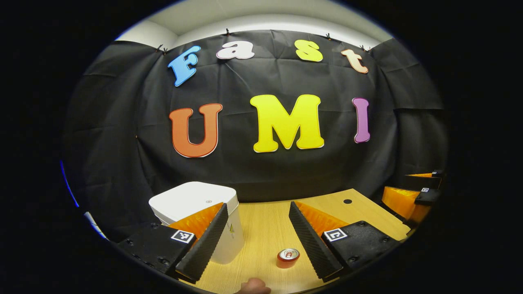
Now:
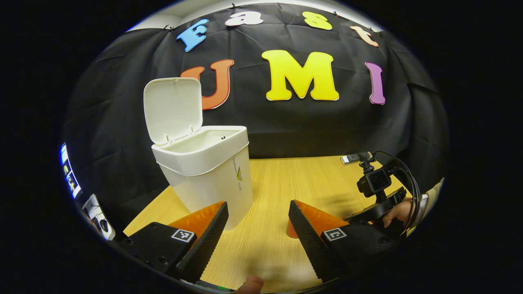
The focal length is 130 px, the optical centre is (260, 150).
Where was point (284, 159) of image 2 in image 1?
[271, 203]
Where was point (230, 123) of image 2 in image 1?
[218, 175]
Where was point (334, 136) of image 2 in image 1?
[319, 179]
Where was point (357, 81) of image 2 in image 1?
[343, 122]
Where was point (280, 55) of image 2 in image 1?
[268, 101]
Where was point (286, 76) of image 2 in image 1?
[273, 126]
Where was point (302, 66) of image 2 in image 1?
[289, 113]
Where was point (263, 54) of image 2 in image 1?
[251, 101]
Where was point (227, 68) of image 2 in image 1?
[215, 114]
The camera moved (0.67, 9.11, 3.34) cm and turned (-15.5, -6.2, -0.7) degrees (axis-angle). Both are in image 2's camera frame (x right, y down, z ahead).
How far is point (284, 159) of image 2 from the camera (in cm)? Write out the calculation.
Match in image 1: (271, 203)
Lens distortion: too large to triangulate
Depth ≈ 68.6 cm
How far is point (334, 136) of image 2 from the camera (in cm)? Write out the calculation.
Match in image 1: (319, 179)
Lens distortion: too large to triangulate
Depth ≈ 57.5 cm
